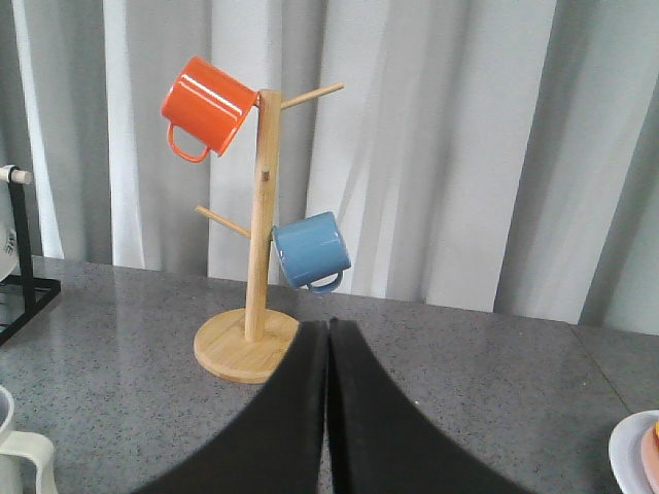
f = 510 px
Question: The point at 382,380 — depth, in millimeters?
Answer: Roughly 86 mm.

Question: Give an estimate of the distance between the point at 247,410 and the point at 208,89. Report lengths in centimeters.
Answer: Looks like 41.6 cm.

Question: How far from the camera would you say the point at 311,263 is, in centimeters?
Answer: Close to 51.9 cm.

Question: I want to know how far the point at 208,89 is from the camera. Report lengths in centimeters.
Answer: Roughly 45.1 cm from the viewpoint.

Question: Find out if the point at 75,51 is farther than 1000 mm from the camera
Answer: No.

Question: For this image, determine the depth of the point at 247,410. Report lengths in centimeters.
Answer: Its depth is about 7.7 cm.

